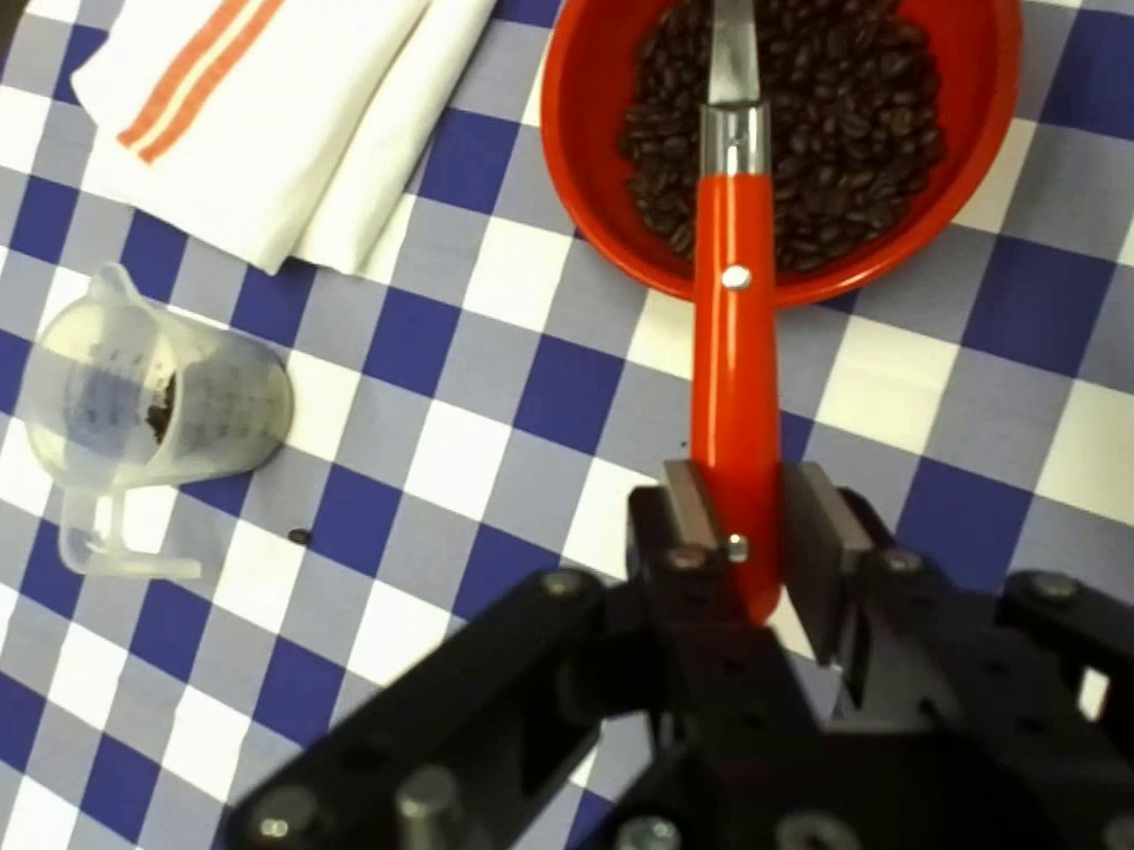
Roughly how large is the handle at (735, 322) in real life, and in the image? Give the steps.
Real size ≈ 7.3 cm
Edges: (735, 174), (735, 534)
Size in the image = 534 - 174 = 360 px
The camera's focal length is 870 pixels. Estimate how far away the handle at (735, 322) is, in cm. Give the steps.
Distance from the camera = focal length × real size / size in the image = 870 × 7.3 / 360 = 17.6 cm
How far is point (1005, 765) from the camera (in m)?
0.08
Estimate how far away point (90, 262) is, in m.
0.47
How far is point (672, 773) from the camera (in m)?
0.09
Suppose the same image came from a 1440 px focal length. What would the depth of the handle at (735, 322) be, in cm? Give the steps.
Distance from the camera = focal length × real size / size in the image = 1440 × 7.3 / 360 = 29.2 cm
